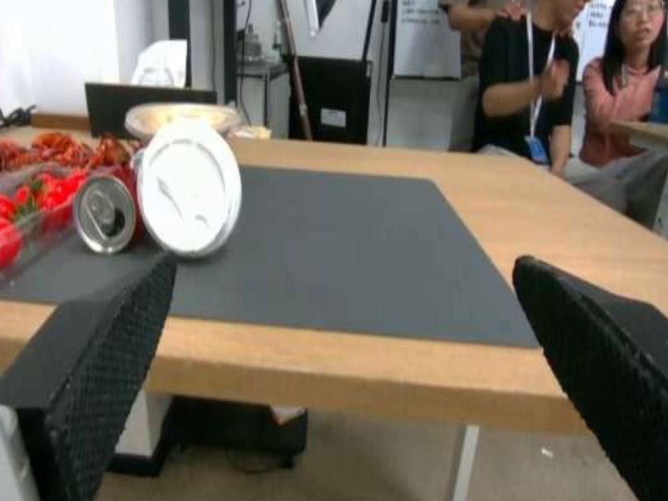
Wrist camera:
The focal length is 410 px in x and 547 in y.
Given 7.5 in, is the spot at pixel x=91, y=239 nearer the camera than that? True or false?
false
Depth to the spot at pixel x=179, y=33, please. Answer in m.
0.928 m
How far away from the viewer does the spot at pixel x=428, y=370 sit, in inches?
10.1 in
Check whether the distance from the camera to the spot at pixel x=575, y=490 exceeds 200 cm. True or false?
false
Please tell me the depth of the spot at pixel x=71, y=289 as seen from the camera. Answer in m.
0.306 m
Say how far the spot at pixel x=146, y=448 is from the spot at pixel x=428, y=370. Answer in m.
1.074 m
